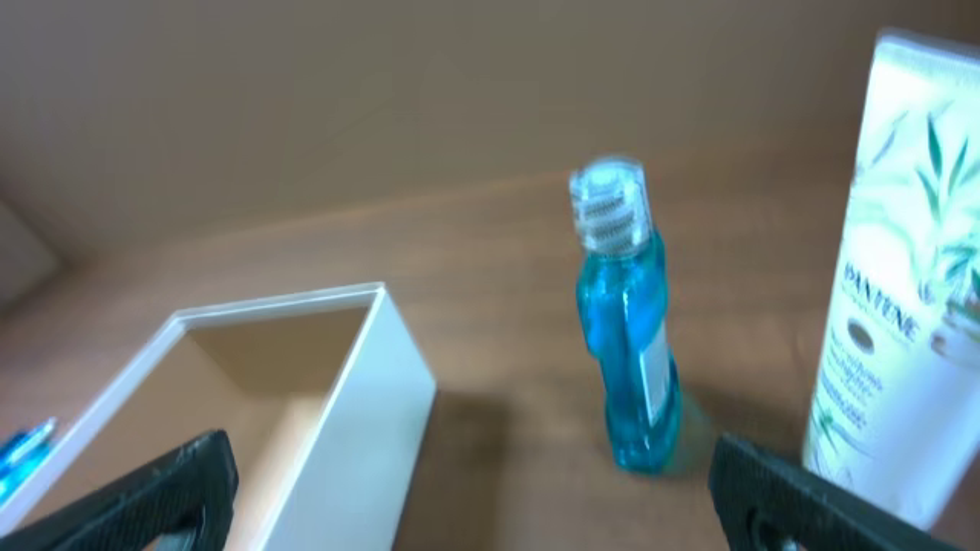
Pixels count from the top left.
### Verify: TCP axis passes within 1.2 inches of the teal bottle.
No

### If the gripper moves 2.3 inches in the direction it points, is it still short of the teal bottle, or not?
Yes

